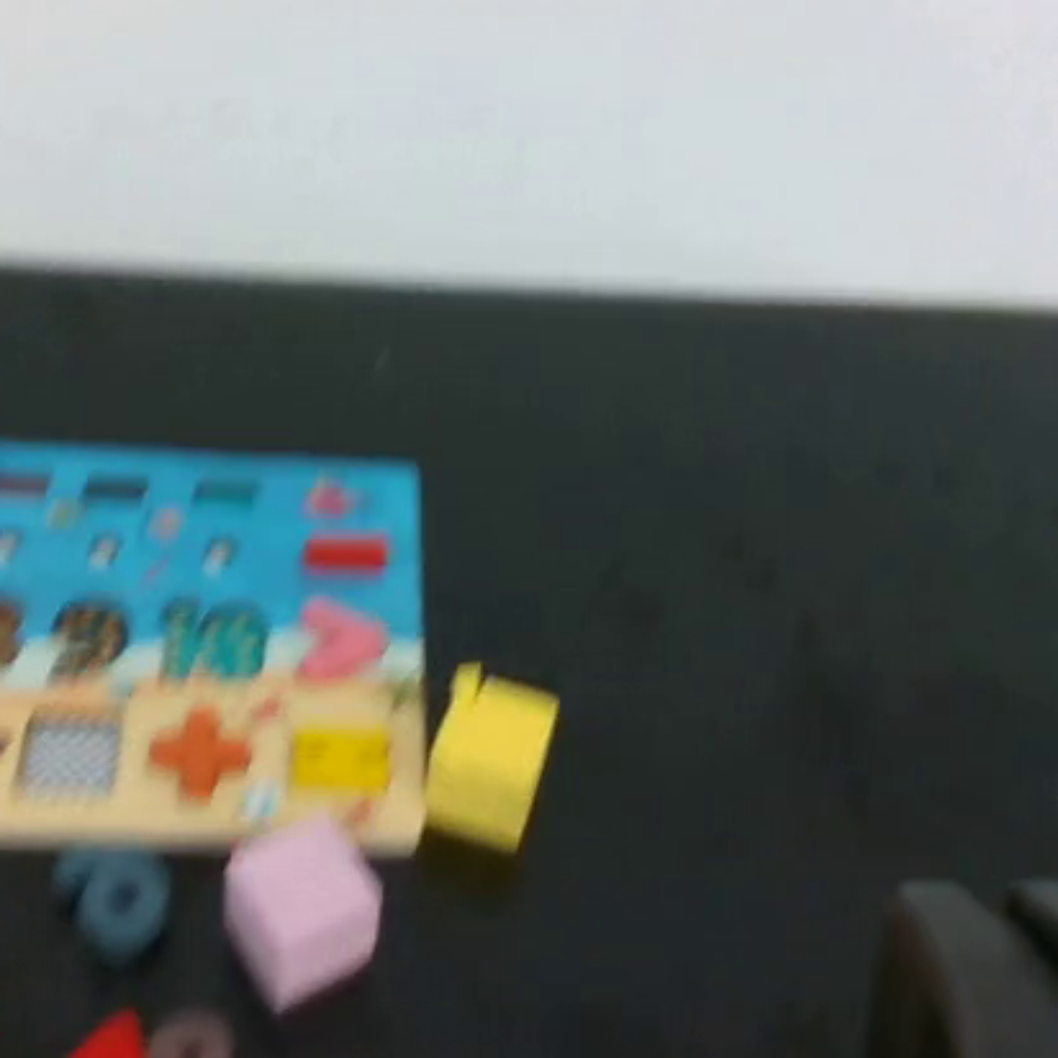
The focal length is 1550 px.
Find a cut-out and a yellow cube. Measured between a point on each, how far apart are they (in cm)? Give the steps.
Cut-out: at (70, 748), depth ≈ 52.2 cm
Yellow cube: at (491, 743), depth ≈ 49.8 cm
Offset across the image ≈ 14.0 cm
Depth offset = 52.2 − 49.8 = 2.4 cm
Straight-line distance = √(offset across the image² + depth offset²) = √(14.0² + 2.4²) = 14.2 cm
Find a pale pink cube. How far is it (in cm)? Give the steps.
Pixel: (304, 894)
Opposite edges: (265, 835), (340, 979)
Span in pixels = √((340 − 265)² + (979 − 835)²) = 162 px
Real span ≈ 4.7 cm
Distance = focal length × real span ÷ span in pixels = 1550 × 4.7 ÷ 162 = 45.0 cm
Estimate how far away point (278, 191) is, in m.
0.735
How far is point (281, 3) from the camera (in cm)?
68.6
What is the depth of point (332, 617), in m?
0.573
